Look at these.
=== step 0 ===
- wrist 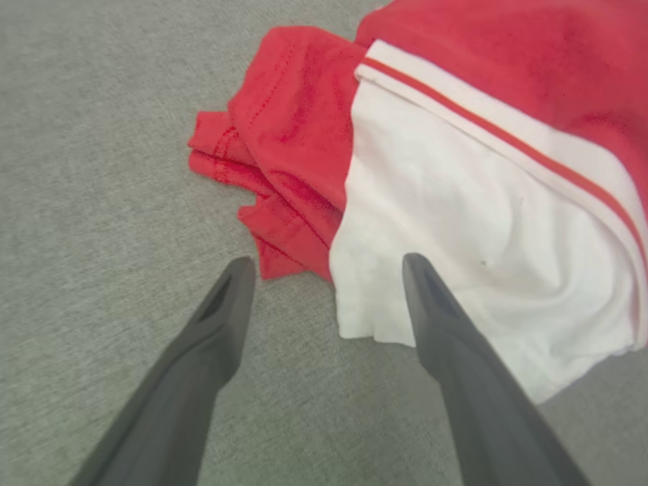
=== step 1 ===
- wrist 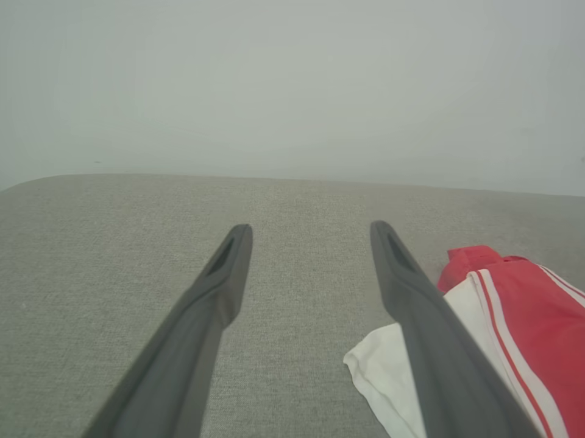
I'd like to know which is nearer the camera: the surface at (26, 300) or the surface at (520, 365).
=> the surface at (520, 365)
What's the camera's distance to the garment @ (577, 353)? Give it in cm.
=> 18.2 cm
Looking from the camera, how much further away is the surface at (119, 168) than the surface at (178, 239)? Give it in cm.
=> 32.6 cm
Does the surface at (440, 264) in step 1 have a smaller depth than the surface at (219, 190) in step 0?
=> no
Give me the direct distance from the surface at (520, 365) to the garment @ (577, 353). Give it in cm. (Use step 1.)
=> 3.9 cm
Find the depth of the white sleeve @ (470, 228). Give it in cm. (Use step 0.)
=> 13.1 cm
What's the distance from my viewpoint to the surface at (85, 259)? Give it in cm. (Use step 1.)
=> 30.7 cm
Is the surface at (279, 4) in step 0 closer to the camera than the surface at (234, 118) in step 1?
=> yes
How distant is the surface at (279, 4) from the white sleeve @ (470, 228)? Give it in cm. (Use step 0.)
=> 19.0 cm
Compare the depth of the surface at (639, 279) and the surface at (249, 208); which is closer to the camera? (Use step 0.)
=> the surface at (639, 279)
